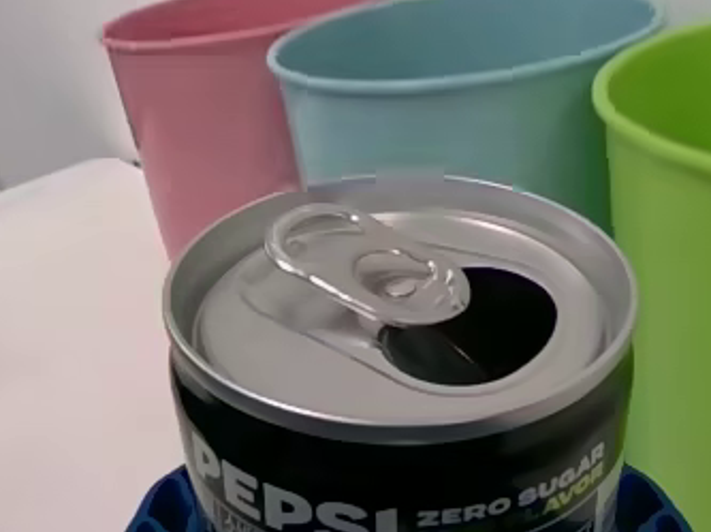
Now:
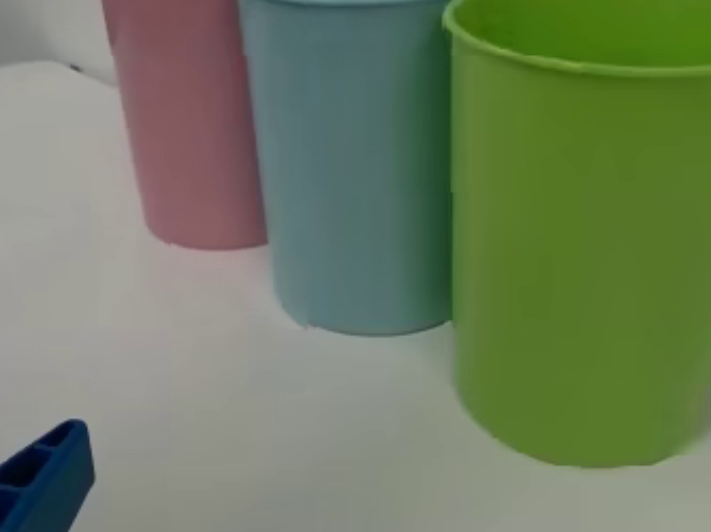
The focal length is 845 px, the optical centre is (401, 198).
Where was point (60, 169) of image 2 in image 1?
[110, 296]
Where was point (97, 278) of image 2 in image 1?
[134, 456]
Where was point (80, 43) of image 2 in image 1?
hidden
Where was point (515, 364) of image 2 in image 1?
out of view
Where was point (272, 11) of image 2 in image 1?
[322, 106]
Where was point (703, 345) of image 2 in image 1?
out of view
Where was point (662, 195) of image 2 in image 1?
out of view
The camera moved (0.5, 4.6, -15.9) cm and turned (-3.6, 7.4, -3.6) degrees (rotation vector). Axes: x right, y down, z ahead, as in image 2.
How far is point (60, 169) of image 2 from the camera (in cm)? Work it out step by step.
Match in image 1: (110, 296)
Lens distortion: small
With the camera's turn undone = (110, 296) rotated by (3.6, -7.4, 3.6) degrees = (-21, 224)
Parallax in x = -21 - 60 = -81 px
Pixels from centre = -21 - 401 = -422 px
Depth = (focal length × move right - pixels from centre × move ahead) / parallax = (845 × 0.5 - (-422) × (-15.9)) / (-81) = (422.5 - 6709.8) / (-81) = -6287.3 / (-81) = 77.6 cm
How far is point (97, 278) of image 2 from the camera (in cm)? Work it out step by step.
Match in image 1: (134, 456)
Lens distortion: small
With the camera's turn undone = (134, 456) rotated by (3.6, -7.4, 3.6) degrees = (-1, 390)
Parallax in y = 390 - 278 = 112 px
Pixels from centre = 390 - 198 = 192 px
Depth = (focal length × move down - pixels from centre × move ahead) / parallax = (845 × 4.6 - 192 × (-15.9)) / 112 = (3887 - (-3052.8)) / 112 = 6939.8 / 112 = 62.0 cm
